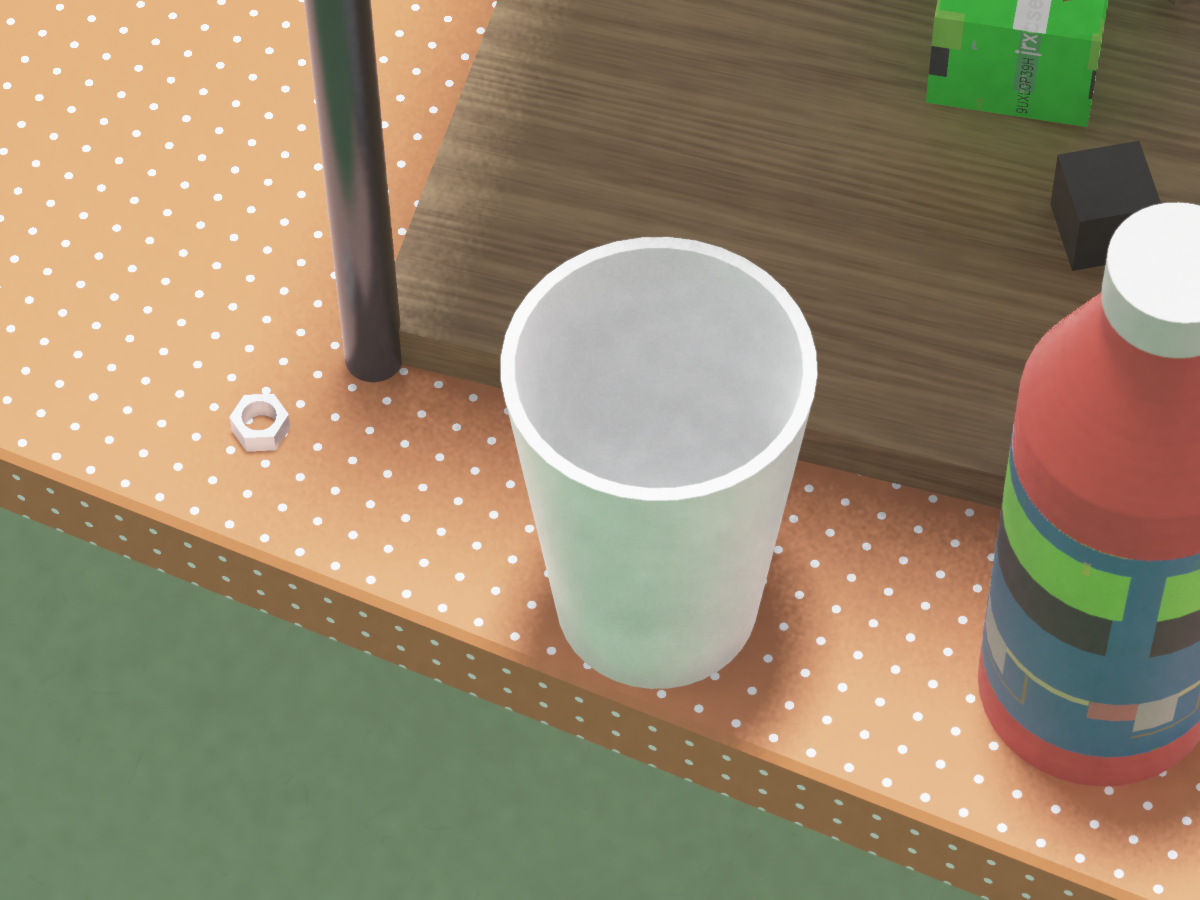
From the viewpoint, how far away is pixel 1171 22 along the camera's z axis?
1043 millimetres

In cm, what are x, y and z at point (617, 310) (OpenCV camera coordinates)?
(0.4, -3.2, 91.1)

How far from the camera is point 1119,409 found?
2.700 feet

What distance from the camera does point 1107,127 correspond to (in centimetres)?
102.4

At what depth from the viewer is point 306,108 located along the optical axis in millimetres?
1049

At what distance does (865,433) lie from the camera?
3.196 feet

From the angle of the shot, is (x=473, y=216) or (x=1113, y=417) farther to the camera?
(x=473, y=216)

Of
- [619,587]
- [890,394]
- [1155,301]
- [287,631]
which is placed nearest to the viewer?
[1155,301]

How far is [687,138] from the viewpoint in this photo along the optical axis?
3.358 ft

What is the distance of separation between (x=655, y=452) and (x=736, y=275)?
0.074m

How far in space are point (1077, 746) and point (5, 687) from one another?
3.716ft

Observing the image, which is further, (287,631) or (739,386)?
(287,631)

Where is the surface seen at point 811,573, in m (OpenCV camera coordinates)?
(0.052, 0.031, 0.970)

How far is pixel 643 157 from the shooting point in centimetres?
102.0

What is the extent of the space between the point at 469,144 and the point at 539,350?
13.8cm

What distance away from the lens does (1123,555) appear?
84.9 centimetres

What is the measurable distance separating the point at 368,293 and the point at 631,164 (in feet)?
0.295

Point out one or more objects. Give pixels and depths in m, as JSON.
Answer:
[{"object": "cube", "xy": [1099, 198], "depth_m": 0.986}, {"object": "nut", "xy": [255, 409], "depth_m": 0.994}]
